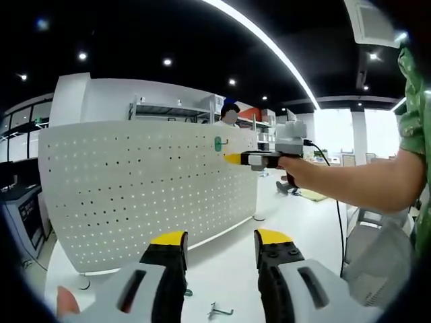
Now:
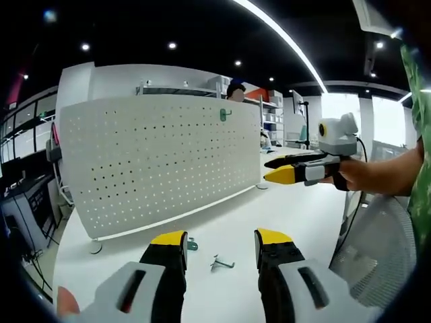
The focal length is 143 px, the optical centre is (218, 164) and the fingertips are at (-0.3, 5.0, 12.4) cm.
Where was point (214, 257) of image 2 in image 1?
[212, 305]
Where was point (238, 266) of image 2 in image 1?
[237, 312]
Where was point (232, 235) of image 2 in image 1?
[229, 278]
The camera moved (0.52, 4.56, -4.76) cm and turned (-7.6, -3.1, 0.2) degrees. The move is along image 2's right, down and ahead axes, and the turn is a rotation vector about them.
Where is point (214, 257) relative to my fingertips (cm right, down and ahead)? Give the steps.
In image 1: (212, 305)
Lens distortion: too large to triangulate
Depth: about 25.7 cm
Right of the camera: about -0.8 cm
Down from the camera: about 19.6 cm
From the fingertips = (right, down, depth) - fingertips = (-0.8, 19.6, 25.7) - (-0.3, 5.0, 12.4) = (-0.5, 14.6, 13.3) cm
Between the fingers? no
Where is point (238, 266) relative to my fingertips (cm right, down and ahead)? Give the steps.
In image 1: (237, 312)
Lens distortion: too large to triangulate
Depth: about 23.8 cm
Right of the camera: about 4.1 cm
Down from the camera: about 20.9 cm
From the fingertips = (right, down, depth) - fingertips = (4.1, 20.9, 23.8) - (-0.3, 5.0, 12.4) = (4.4, 15.9, 11.4) cm
Between the fingers? no
